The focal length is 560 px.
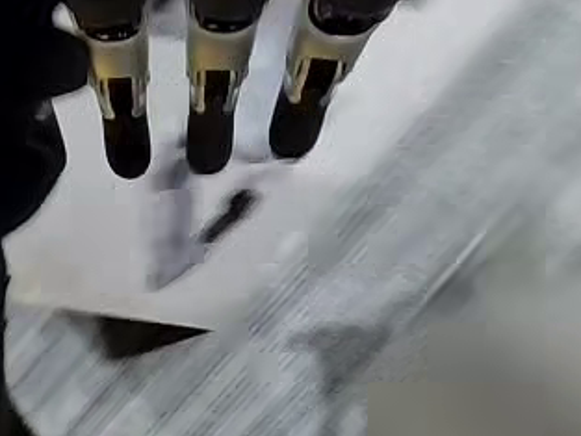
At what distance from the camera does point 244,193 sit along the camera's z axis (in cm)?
42.1

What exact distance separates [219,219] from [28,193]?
0.36 m

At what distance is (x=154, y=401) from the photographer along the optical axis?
594 millimetres

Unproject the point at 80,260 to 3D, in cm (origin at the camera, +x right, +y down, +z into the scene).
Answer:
(-13.0, 2.6, 32.9)

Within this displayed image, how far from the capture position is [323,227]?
580 millimetres

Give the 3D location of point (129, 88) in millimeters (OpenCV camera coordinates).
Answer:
(-37, -30, 125)

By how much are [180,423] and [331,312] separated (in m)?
0.20

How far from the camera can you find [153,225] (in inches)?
14.07

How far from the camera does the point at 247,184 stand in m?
0.42

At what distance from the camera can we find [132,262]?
14.48 inches

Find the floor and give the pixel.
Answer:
(487,160)

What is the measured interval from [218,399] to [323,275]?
0.17 metres

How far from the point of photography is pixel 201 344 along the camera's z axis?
23.26 inches

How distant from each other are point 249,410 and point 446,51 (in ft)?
1.26

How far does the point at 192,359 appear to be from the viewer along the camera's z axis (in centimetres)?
59.2
